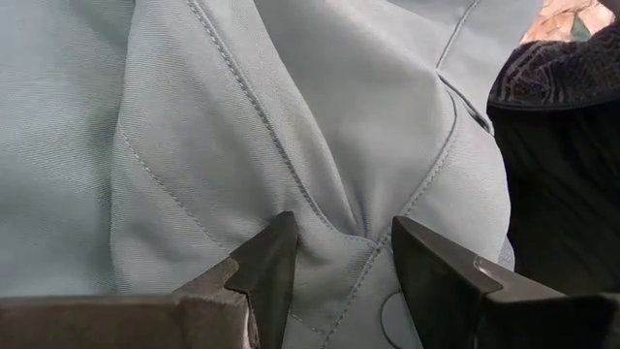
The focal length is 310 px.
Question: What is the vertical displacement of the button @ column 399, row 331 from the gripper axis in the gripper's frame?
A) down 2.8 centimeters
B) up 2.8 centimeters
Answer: A

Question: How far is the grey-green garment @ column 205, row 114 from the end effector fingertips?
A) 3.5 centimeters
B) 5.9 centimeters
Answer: B

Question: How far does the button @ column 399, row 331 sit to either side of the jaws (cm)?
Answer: Right 1.9 centimeters.

